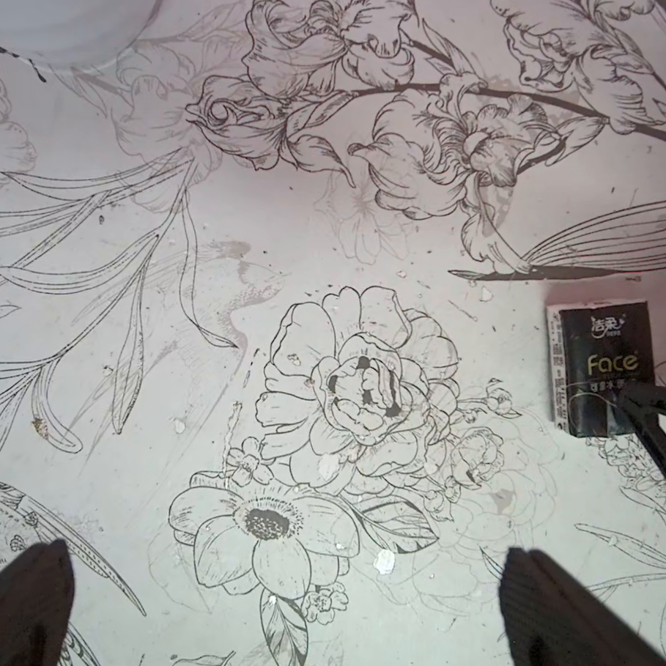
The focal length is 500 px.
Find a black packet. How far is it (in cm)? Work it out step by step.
Pixel: (598, 335)
Edge pixels: (597, 302), (605, 435)
Span in pixels = √((605 − 597)² + (435 − 302)²) = 133 px
Physical span ≈ 6.4 cm
Distance from the camera = focal length × physical span ÷ span in pixels = 500 × 6.4 ÷ 133 = 24.1 cm
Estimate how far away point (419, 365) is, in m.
0.26
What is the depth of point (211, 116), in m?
0.25
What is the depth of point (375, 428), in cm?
25.8
